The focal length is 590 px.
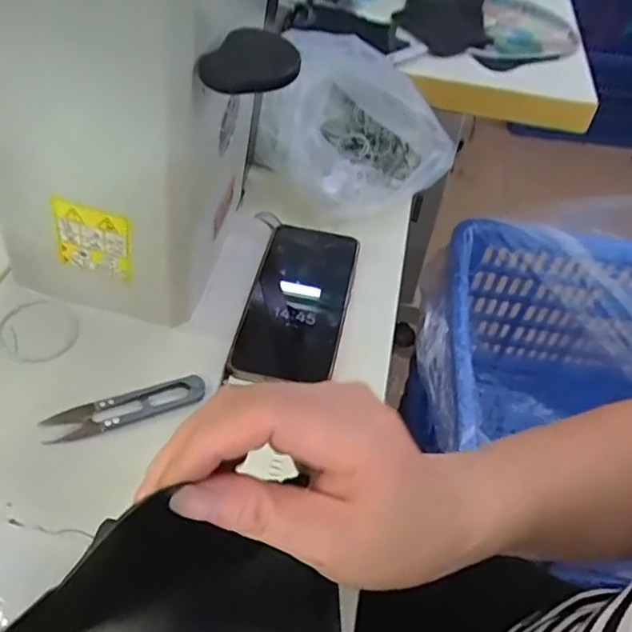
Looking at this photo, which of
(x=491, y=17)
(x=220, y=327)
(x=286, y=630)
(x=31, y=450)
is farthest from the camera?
(x=491, y=17)

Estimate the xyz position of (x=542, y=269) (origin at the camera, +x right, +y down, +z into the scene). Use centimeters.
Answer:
(32.4, -6.7, 84.3)

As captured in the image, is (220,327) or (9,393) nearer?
(9,393)

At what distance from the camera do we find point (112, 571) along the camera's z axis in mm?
282

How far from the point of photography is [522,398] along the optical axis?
0.982 m

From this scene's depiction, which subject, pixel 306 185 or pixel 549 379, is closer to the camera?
pixel 306 185

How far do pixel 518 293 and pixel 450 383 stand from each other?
13.05 inches

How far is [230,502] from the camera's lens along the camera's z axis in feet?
0.666

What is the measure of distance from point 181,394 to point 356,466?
23.0 cm

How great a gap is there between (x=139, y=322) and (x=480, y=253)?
1.823ft

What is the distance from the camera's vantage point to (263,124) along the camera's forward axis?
0.547m

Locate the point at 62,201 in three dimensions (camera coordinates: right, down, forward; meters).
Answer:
(-0.155, -0.070, 0.358)

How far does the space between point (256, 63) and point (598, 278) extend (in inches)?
28.01

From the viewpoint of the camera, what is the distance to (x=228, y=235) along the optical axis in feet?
1.652

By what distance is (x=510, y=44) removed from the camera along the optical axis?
0.729 metres

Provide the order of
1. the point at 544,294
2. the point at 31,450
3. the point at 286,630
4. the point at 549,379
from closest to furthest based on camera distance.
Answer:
the point at 286,630, the point at 31,450, the point at 544,294, the point at 549,379

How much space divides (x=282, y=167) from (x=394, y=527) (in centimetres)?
38.6

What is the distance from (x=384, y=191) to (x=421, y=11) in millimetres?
397

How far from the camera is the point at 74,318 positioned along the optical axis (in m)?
0.426

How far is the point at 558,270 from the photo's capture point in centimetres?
84.3

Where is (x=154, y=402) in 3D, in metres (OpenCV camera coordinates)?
(-0.109, 0.058, 0.396)

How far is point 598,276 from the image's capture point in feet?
2.778

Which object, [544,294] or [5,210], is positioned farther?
[544,294]
